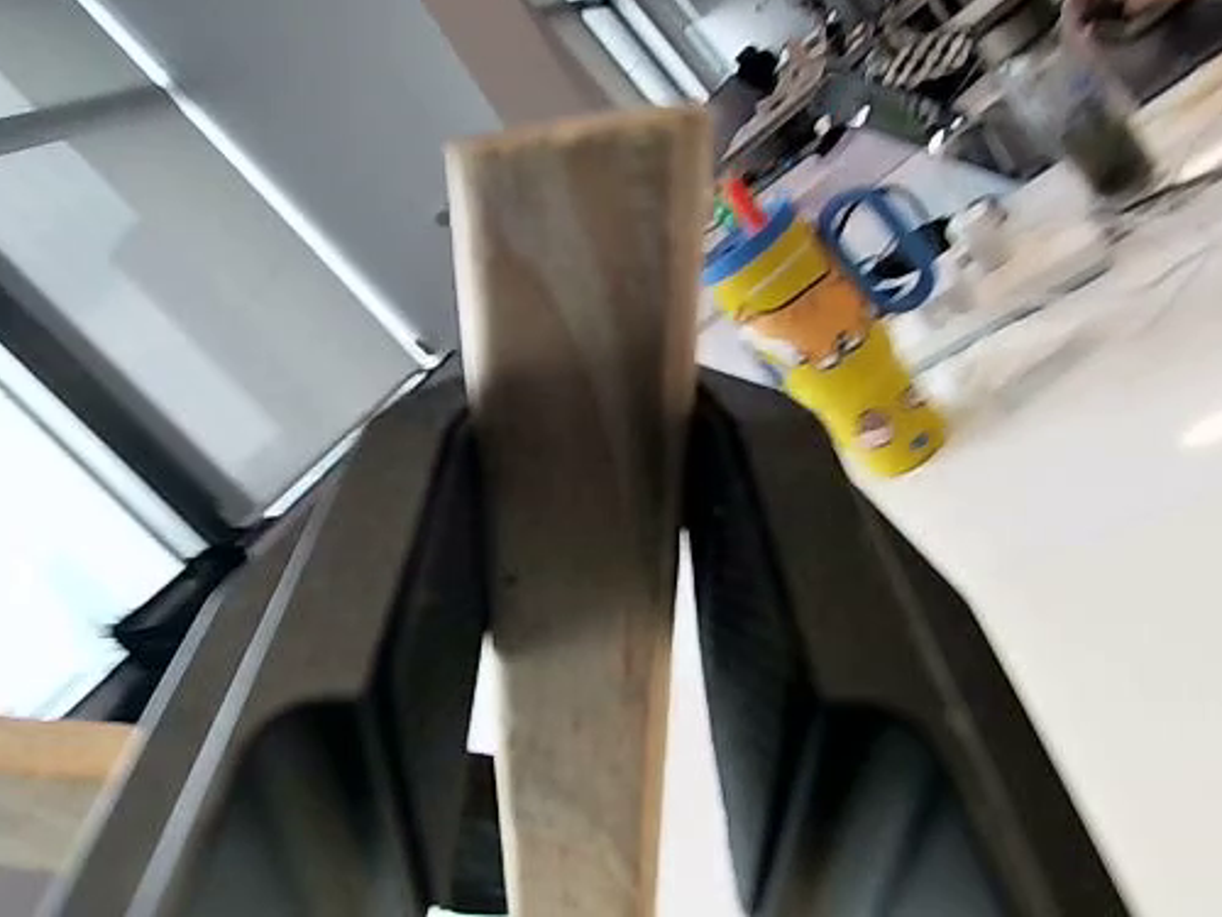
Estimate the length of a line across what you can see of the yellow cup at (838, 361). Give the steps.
Physical size ≈ 20.8 cm
Endpoints: (742, 239), (919, 463)
Size in pixels = √((919 - 742)² + (463 - 239)²) = 285 px
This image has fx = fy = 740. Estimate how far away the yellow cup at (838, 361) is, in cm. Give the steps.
Depth = focal length × physical size / size in pixels = 740 × 20.8 / 285 = 54.0 cm
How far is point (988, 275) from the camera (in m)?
0.624
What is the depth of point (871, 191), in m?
0.518
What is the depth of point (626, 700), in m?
0.092
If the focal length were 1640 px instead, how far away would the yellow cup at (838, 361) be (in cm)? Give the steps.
Depth = focal length × physical size / size in pixels = 1640 × 20.8 / 285 = 119.7 cm
